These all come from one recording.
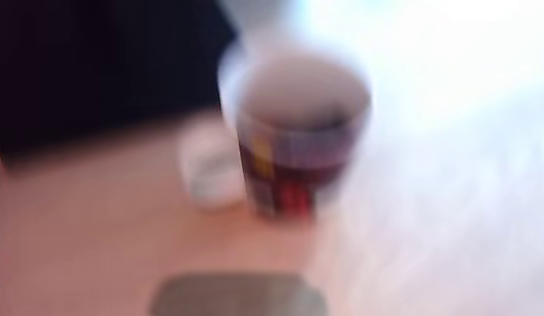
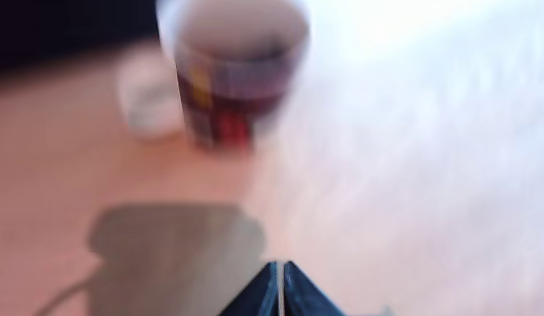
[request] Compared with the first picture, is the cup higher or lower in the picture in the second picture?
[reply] Higher
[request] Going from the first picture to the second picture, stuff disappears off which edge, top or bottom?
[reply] Top
